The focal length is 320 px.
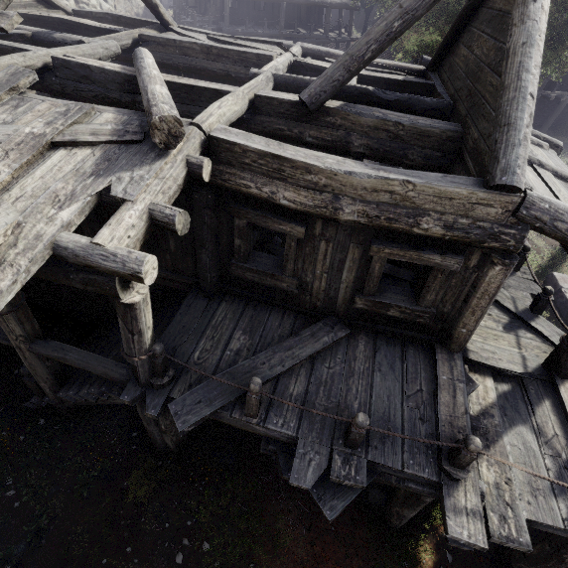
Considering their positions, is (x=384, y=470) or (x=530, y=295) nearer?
(x=384, y=470)

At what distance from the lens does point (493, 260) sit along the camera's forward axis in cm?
473

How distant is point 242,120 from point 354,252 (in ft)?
12.5

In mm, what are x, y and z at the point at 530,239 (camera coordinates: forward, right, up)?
(14898, 11199, 2032)

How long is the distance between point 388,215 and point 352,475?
3.70 m

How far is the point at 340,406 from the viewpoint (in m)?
5.21

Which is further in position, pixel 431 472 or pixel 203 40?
pixel 203 40

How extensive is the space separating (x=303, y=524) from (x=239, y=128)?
8.22 meters

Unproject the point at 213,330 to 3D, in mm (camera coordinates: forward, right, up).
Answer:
(5904, -1315, -856)

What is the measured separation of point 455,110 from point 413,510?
25.9 feet

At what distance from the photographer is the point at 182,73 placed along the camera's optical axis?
12388mm

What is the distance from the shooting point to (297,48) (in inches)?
407

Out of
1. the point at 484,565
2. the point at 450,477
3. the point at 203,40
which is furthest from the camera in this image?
the point at 203,40

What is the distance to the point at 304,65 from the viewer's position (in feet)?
29.9

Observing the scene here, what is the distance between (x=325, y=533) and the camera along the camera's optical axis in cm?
641

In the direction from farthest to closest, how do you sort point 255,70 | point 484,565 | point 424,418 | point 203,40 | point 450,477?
point 203,40 > point 255,70 > point 484,565 > point 424,418 > point 450,477

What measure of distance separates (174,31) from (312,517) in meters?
13.8

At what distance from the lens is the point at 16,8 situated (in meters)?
9.95

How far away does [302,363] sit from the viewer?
5646mm

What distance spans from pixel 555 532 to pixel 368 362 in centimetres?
325

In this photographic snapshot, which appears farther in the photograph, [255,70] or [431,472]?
[255,70]

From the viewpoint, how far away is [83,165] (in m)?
3.92

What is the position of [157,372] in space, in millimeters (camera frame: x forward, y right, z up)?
(4900, -1975, -1377)
